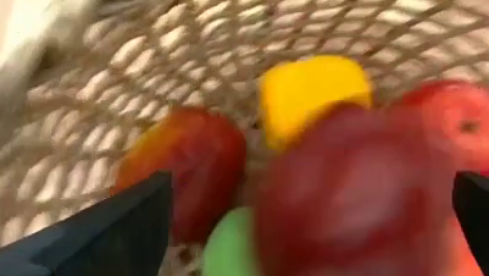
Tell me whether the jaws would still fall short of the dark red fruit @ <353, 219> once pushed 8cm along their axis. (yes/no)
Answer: No.
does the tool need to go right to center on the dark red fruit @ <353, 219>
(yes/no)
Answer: Yes.
